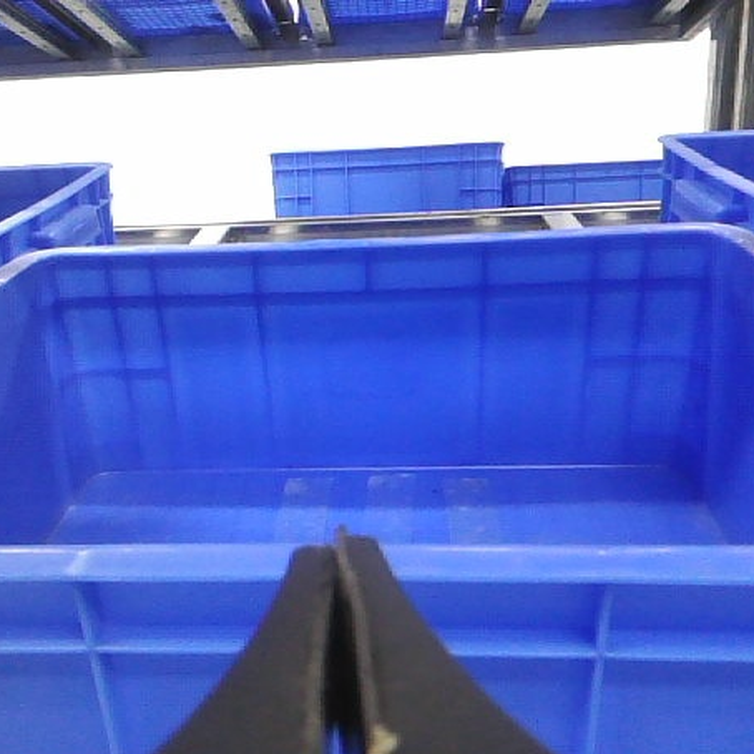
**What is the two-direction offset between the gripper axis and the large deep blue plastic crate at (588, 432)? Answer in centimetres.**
Right 16.8 centimeters, down 14.8 centimeters.

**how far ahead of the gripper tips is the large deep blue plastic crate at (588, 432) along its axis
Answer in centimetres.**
About 38.9 centimeters.

